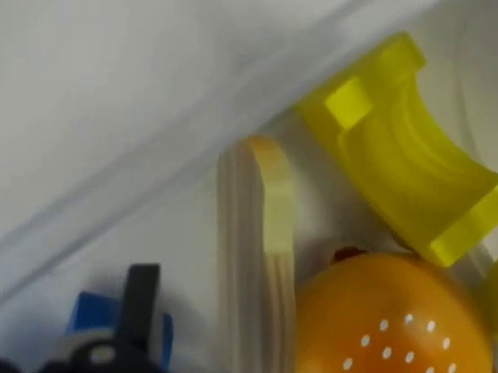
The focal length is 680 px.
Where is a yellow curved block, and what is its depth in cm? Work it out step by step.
Position in the image: (443, 200)
Edge pixels: (349, 67), (474, 245)
Span in pixels = √((474 - 349)² + (245 - 67)²) = 218 px
Real span ≈ 6.2 cm
Depth = focal length × real span / span in pixels = 680 × 6.2 / 218 = 19.3 cm
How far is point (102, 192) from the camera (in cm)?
19.8
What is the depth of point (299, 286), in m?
0.217
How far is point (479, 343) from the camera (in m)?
0.202
